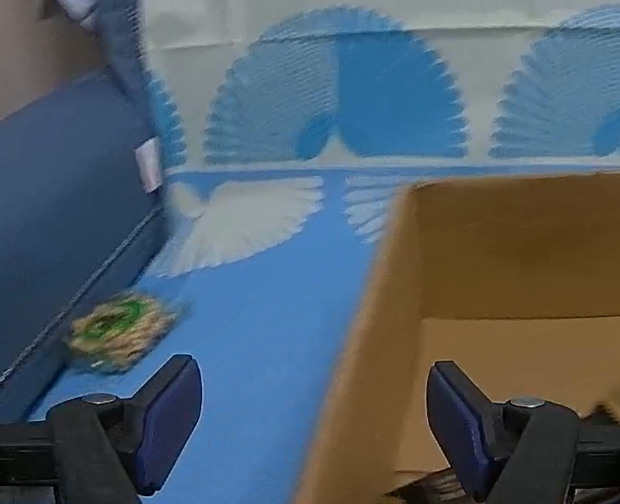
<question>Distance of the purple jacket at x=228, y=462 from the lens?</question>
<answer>Not in this picture.</answer>
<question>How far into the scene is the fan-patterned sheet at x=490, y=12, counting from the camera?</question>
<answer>54.7 centimeters.</answer>
